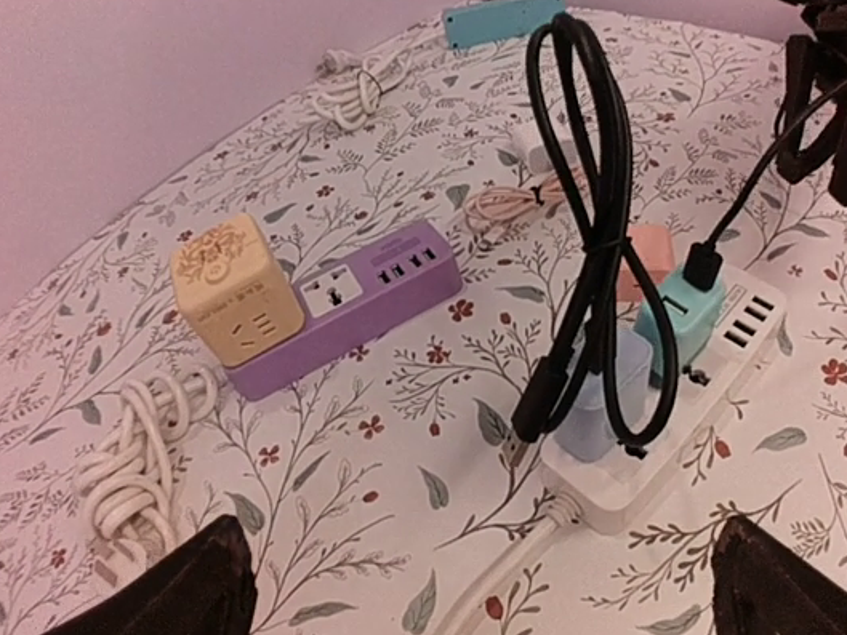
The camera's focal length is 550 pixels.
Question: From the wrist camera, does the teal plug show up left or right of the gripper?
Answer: right

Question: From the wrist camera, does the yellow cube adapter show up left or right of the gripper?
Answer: left

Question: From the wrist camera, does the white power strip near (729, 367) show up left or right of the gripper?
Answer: right

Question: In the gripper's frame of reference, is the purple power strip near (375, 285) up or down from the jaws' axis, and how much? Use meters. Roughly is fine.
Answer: 0.05 down

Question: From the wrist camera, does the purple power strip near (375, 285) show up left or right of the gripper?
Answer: left

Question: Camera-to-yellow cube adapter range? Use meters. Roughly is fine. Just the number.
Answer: 0.26

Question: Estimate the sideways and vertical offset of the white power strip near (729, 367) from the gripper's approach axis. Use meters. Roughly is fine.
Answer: 0.12 right; 0.06 down

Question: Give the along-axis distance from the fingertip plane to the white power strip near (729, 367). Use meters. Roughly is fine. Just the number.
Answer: 0.14

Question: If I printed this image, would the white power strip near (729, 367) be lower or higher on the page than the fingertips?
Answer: higher

